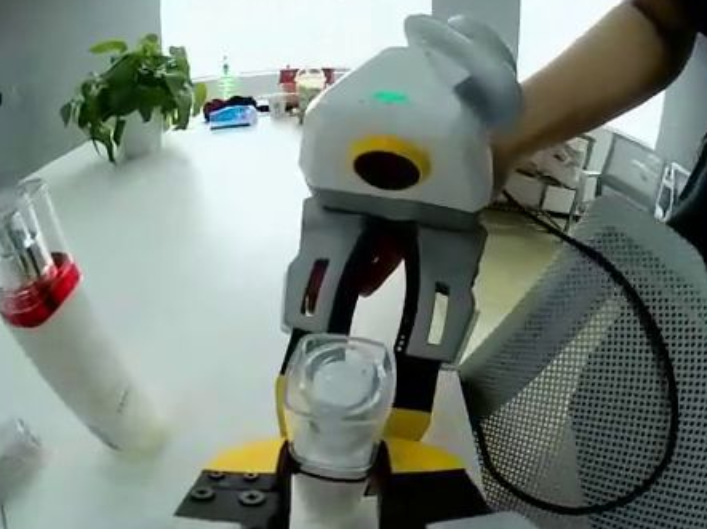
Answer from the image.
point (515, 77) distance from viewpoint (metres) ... 0.098
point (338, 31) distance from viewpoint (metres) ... 1.806
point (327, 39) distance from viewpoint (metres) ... 1.833
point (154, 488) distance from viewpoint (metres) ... 0.137
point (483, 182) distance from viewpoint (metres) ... 0.118
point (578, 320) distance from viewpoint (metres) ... 0.185
